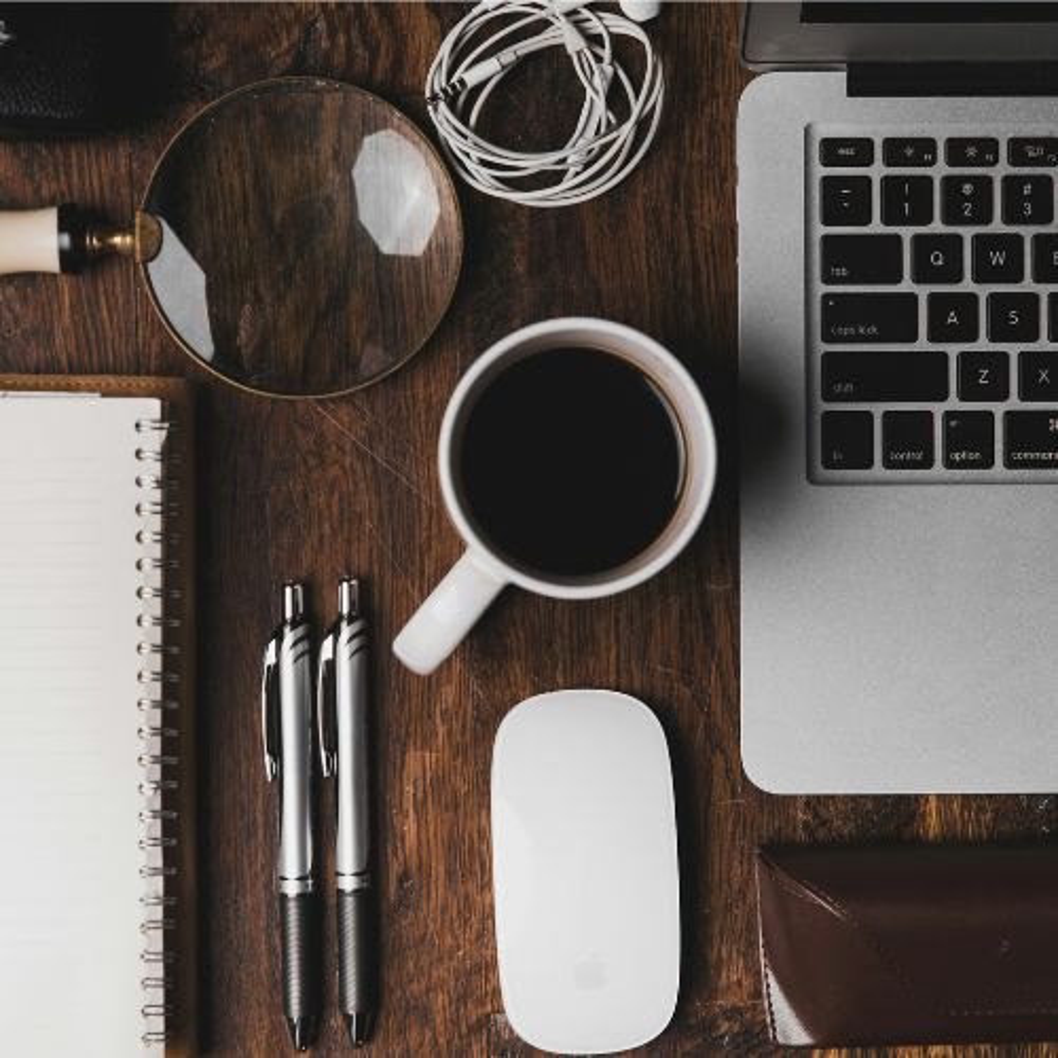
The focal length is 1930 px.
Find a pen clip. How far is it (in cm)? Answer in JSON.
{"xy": [269, 709], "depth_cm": 60.6}
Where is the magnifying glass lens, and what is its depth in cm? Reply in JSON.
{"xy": [301, 240], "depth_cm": 60.7}
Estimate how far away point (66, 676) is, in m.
0.600
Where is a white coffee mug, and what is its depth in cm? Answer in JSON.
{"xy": [496, 568], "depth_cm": 55.2}
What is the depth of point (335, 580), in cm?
61.6
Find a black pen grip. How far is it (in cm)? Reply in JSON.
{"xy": [301, 957], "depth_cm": 60.4}
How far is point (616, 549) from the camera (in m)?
0.578
